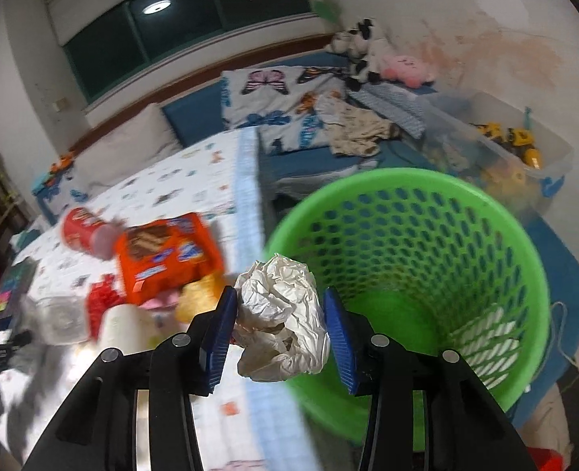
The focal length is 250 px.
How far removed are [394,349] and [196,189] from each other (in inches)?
14.22

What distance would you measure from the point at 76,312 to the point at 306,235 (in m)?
0.242

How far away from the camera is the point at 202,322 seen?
0.084 m

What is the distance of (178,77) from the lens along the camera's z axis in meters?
1.441

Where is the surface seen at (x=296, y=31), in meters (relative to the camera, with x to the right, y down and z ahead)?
(0.071, -1.535, 1.395)

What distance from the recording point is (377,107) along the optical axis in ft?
2.940

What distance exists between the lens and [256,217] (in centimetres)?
27.6

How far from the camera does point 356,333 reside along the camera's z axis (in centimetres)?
8.0

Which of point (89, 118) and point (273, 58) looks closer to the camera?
point (273, 58)

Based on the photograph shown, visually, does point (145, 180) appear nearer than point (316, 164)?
Yes

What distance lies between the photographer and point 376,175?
252 millimetres

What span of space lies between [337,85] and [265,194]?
3.117 ft

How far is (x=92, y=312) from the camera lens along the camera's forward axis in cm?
17.4

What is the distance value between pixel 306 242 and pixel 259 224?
57 mm

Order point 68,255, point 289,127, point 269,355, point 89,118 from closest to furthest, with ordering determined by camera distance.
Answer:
point 269,355
point 68,255
point 289,127
point 89,118

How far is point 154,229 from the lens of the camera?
21.7cm

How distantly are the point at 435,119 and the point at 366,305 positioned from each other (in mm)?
522

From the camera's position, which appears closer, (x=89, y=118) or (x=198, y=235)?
(x=198, y=235)

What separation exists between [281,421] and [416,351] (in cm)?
28.8

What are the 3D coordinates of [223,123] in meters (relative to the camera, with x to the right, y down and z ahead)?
(-0.324, -0.552, 1.108)

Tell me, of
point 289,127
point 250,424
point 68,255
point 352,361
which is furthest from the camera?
point 289,127

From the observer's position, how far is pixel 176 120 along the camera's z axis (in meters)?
1.061

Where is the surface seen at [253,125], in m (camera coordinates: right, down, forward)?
(-0.157, -0.489, 1.015)
